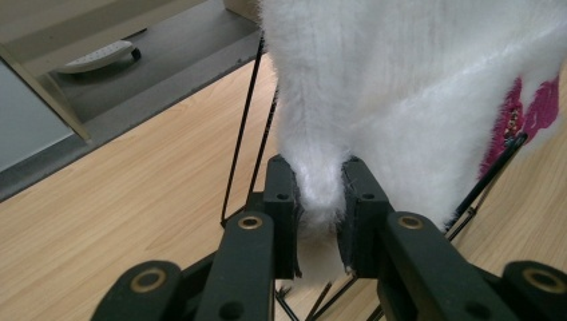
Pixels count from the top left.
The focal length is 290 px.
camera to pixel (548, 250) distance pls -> ~24.7 centimeters.
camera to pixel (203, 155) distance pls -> ~35.9 centimeters.
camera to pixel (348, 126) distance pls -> ~9.6 centimeters.
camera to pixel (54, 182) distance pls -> ~36.0 centimeters.
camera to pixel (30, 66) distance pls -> ~102.9 centimeters.
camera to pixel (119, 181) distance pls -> ~34.9 centimeters.
